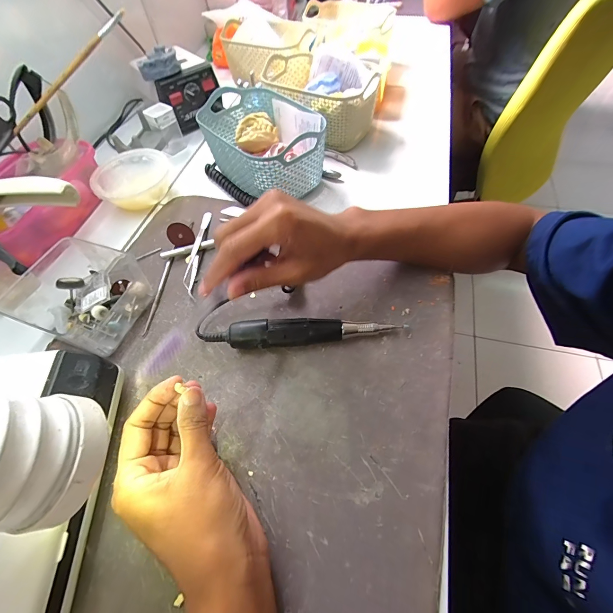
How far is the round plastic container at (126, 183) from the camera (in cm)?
43.9
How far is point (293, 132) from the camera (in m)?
0.39
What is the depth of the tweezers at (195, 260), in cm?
37.9
